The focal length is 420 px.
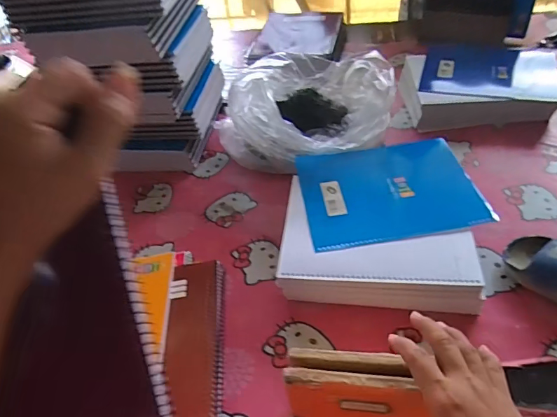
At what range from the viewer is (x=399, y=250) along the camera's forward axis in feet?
1.78

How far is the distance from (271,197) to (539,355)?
17.44 inches

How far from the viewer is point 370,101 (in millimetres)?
731

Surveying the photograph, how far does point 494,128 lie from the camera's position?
0.80m

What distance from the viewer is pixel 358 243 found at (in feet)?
1.85

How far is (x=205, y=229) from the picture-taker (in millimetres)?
702

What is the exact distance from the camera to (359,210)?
0.61 metres

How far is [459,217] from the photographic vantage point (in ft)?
1.88

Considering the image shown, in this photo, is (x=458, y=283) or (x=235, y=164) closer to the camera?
(x=458, y=283)

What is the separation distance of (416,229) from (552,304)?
187mm

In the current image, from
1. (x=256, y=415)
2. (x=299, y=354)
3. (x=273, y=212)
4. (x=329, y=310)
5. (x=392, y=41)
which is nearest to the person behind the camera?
(x=299, y=354)

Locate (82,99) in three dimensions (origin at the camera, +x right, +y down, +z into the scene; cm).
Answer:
(-10.4, -5.8, 22.3)

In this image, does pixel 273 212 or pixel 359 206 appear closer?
pixel 359 206

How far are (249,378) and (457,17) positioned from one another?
1.01m

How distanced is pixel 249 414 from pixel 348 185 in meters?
0.35

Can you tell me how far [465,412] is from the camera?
303mm

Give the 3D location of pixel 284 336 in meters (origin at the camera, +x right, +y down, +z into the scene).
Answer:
(0.008, 0.167, 0.543)

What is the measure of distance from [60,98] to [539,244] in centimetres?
58.1

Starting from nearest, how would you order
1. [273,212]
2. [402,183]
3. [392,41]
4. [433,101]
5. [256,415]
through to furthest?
[256,415], [402,183], [273,212], [433,101], [392,41]

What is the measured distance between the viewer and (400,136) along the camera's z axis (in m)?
0.82

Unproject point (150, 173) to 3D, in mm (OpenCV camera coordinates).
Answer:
(-247, -68, 811)

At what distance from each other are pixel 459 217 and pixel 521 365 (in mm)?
195

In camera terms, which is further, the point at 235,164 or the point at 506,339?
the point at 235,164
